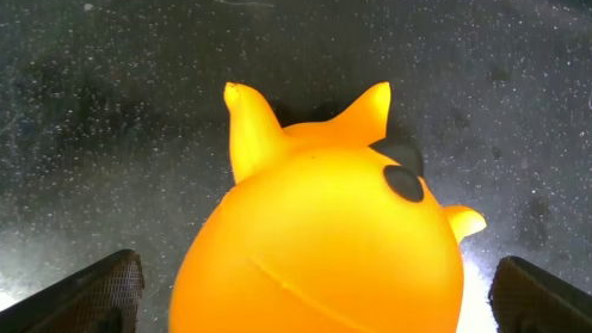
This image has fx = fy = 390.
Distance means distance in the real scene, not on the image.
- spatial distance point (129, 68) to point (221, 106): 2.1 in
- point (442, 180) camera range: 7.4 in
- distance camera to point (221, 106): 7.7 in
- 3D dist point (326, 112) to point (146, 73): 3.7 in
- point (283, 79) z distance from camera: 7.6 in
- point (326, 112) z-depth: 7.5 in
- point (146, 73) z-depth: 7.8 in
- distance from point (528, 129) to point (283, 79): 4.7 in
